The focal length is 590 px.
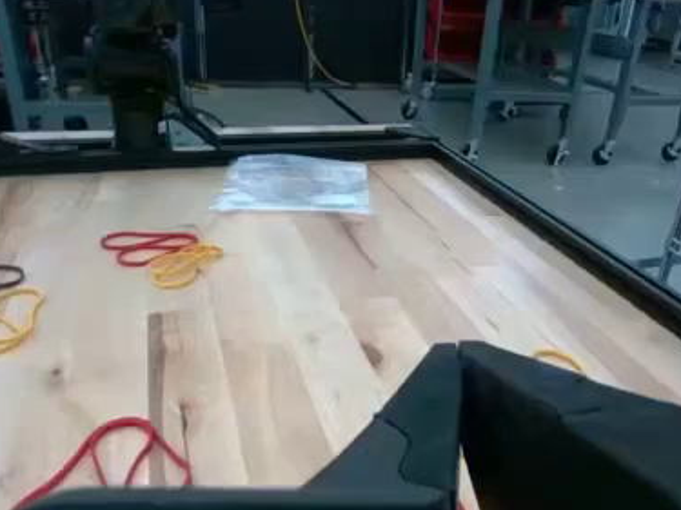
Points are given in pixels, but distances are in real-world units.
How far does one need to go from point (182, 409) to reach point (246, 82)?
4.572 meters

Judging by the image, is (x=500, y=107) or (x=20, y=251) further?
(x=500, y=107)

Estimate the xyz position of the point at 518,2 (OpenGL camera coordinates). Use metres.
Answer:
(1.089, 1.544, -3.499)

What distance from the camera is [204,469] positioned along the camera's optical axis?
293 mm

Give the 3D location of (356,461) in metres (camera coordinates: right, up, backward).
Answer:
(0.002, -0.023, -0.064)

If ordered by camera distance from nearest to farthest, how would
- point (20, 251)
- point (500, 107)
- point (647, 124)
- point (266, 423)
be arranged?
point (266, 423) → point (20, 251) → point (647, 124) → point (500, 107)

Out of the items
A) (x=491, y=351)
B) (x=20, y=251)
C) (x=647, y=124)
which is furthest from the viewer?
(x=647, y=124)

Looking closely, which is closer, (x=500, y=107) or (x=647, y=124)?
(x=647, y=124)

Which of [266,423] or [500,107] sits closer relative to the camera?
[266,423]

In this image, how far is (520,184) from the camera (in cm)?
293.5

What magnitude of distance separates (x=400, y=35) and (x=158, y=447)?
189.13 inches

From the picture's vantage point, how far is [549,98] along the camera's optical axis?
10.789 ft

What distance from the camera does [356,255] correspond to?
51.6 cm

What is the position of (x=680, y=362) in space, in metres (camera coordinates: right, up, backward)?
(0.231, -0.073, -0.376)

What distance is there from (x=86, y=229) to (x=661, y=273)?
1.374m

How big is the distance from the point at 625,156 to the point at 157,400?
377.0 cm

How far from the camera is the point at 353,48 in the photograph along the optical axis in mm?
4692

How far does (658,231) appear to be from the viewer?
245.9cm

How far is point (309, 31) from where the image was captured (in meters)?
4.549

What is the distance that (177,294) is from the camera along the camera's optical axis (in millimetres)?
444

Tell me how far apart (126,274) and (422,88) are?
14.764 feet

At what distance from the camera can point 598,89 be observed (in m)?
3.789

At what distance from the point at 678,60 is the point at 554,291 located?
4.679 m
